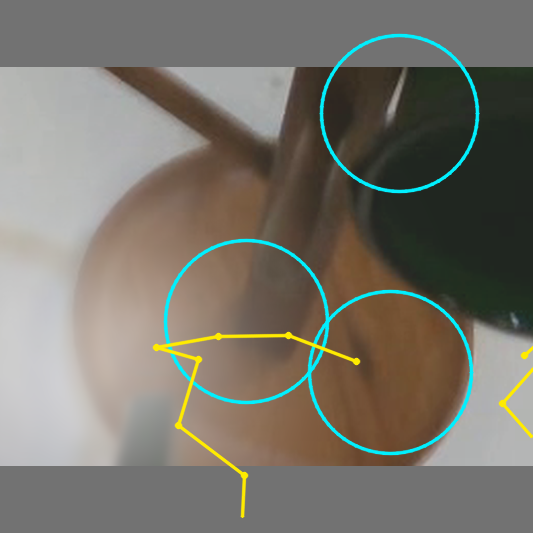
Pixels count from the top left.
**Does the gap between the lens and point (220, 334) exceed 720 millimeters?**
nope

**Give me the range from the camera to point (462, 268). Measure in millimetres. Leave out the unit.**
278

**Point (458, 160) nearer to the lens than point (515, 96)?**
nope

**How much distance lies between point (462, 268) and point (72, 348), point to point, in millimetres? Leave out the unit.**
231

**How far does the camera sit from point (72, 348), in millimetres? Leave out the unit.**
474

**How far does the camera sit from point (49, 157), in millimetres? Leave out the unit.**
505

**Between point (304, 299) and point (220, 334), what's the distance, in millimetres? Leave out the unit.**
74

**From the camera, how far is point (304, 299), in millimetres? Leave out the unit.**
395

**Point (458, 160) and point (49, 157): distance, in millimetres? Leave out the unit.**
269

